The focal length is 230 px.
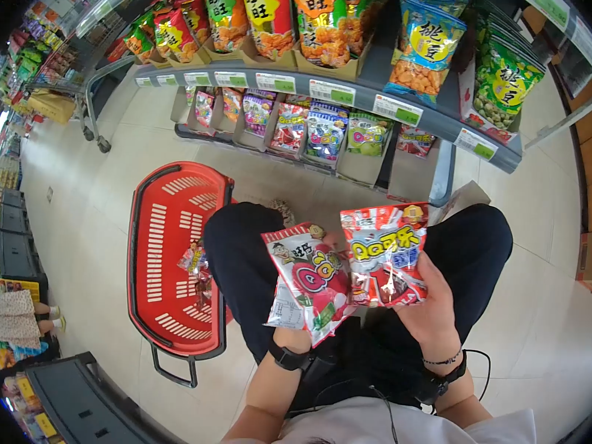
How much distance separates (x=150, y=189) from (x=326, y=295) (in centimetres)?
55.8

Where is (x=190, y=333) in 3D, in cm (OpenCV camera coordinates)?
(-28.9, 30.1, 51.6)

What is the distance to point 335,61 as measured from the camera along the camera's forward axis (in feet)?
0.91

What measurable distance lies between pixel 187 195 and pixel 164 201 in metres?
0.09

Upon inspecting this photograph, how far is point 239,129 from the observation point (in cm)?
65.1

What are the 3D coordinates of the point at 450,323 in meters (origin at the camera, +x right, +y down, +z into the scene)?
(0.188, 0.125, 0.210)

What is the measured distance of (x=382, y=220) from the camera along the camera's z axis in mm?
261

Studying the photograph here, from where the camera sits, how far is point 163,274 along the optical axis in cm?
60.7

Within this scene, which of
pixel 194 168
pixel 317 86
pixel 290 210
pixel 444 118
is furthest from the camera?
pixel 290 210

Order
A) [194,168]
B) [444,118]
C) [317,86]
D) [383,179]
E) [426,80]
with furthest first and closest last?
[383,179] > [194,168] > [317,86] > [444,118] > [426,80]

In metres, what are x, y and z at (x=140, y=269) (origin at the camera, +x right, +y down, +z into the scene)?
(-0.436, 0.131, 0.519)

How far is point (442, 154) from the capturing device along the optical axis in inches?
21.23

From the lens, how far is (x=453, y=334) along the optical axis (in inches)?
8.35

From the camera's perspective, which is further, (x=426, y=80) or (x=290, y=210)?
(x=290, y=210)

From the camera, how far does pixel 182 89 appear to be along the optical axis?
670 millimetres

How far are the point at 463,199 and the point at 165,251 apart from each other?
3.124 ft

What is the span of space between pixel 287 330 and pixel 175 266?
0.50 m

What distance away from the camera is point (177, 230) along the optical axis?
0.67 m

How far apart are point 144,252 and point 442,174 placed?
87.0cm

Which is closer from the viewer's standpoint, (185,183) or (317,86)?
(317,86)

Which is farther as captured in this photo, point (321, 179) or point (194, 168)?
point (321, 179)

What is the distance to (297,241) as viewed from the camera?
28.2cm

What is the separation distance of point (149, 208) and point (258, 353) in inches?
19.06
